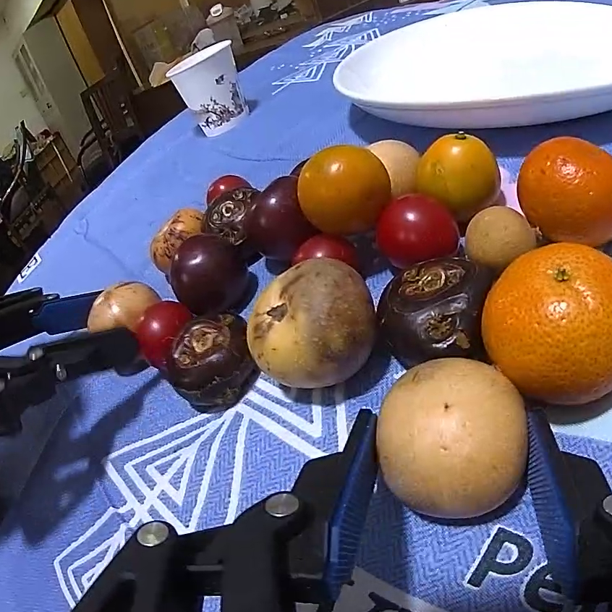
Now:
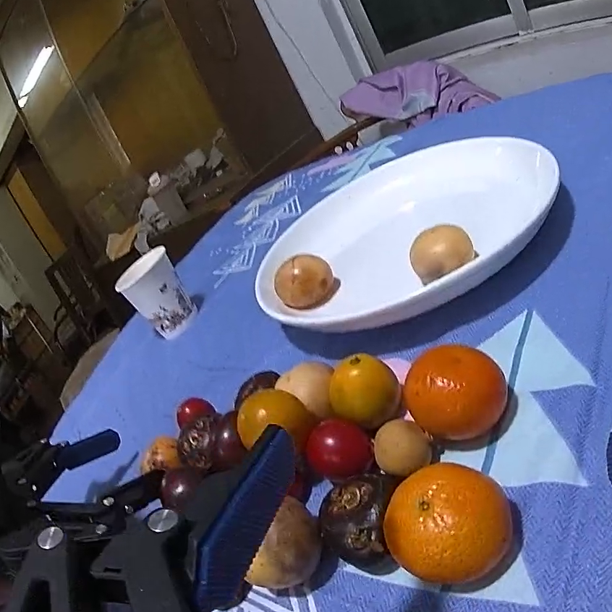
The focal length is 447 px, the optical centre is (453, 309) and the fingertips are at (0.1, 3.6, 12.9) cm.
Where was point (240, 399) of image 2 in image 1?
[301, 165]
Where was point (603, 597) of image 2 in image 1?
out of view
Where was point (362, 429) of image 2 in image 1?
[451, 214]
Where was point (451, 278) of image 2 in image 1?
[569, 91]
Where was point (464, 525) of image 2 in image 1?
out of view
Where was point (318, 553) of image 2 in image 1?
[370, 345]
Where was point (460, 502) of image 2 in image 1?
[610, 285]
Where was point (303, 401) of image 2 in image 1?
[386, 168]
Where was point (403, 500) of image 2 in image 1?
[528, 270]
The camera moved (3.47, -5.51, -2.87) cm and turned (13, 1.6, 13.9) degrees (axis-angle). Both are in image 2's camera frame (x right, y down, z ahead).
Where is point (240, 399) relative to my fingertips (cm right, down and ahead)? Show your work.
In image 1: (301, 165)
Lens distortion: too large to triangulate
Estimated depth ≈ 25.7 cm
Right of the camera ≈ -13.5 cm
Down from the camera ≈ 5.7 cm
Offset = (right, down, depth) - fingertips = (-13.5, 5.7, 25.7) - (0.1, 3.6, 12.9) = (-13.6, 2.1, 12.8) cm
Between the fingers? no
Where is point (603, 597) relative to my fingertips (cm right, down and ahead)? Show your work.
In image 1: out of view, so can't triangulate
Estimated depth ≈ 12.7 cm
Right of the camera ≈ 5.3 cm
Down from the camera ≈ 10.2 cm
Offset = (right, down, depth) - fingertips = (5.3, 10.2, 12.7) - (0.1, 3.6, 12.9) = (5.2, 6.6, -0.2) cm
Between the fingers? no
